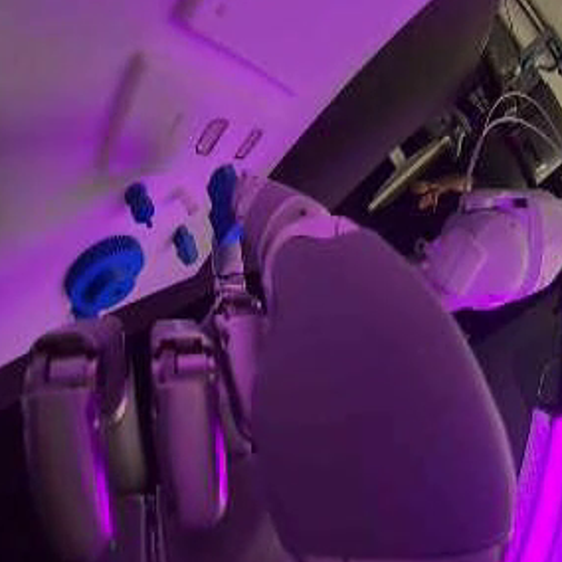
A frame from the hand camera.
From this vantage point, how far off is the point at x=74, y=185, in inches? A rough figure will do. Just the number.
4
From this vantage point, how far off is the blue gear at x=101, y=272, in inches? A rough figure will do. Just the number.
6
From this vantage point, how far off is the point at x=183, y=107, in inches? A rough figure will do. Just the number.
4
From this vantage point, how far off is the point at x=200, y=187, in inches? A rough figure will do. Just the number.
7
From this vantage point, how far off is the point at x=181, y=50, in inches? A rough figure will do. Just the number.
4
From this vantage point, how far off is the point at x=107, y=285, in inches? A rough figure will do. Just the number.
6
